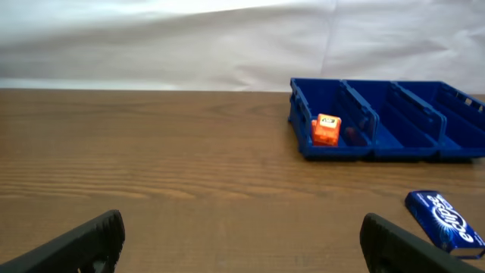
Q1. I need to center on the blue tray at <413, 120>. Shift left or right? Reply in plain English.
A1. Going by the photo, right.

Q2. How far to the side of the end effector does the orange candy lie? In inches, please. Reply in plain English.
A2. For the orange candy: 4.8 inches right.

Q3. In its own camera frame, must the tool tip rise or drop to point straight at the blue pack? Reply in plain English.
A3. Down, toward the blue pack.

